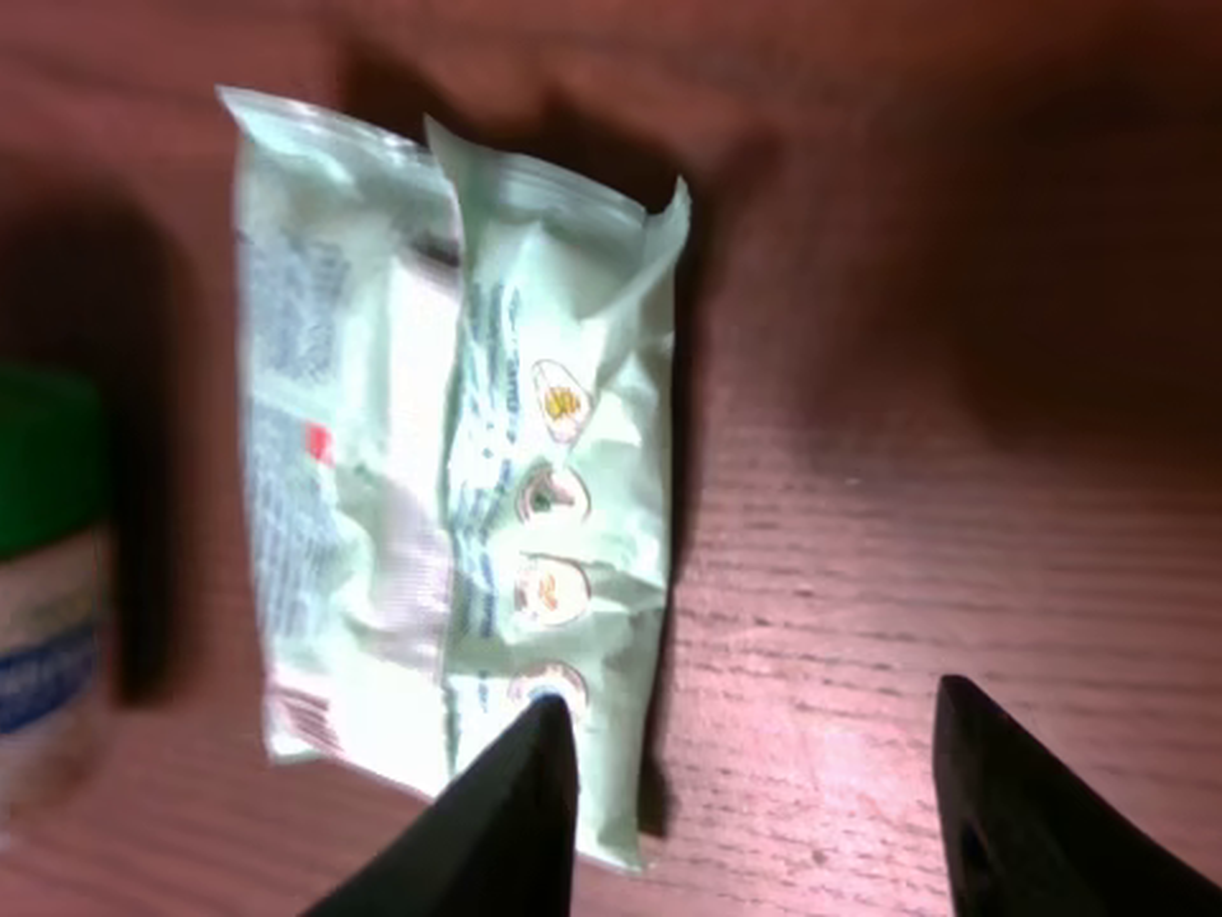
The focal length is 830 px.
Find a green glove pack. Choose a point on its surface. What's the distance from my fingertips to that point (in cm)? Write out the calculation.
Where the fingertips would meet: at (734, 758), depth ≈ 9.5 cm
Green glove pack: at (456, 314), depth ≈ 12.0 cm
Ahead = object depth - fingertip depth = 12.0 - 9.5 = 2.5 cm
Right of the fingertips ≈ -4.0 cm
Down from the fingertips ≈ -5.5 cm
Distance = √(ahead² + right² + down²) = √(2.5² + (-4.0)² + (-5.5)²) = 7.2 cm
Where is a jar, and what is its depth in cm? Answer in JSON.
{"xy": [16, 419], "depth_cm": 14.4}
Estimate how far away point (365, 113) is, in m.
0.148
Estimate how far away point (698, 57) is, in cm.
13.1
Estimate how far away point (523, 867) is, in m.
0.075
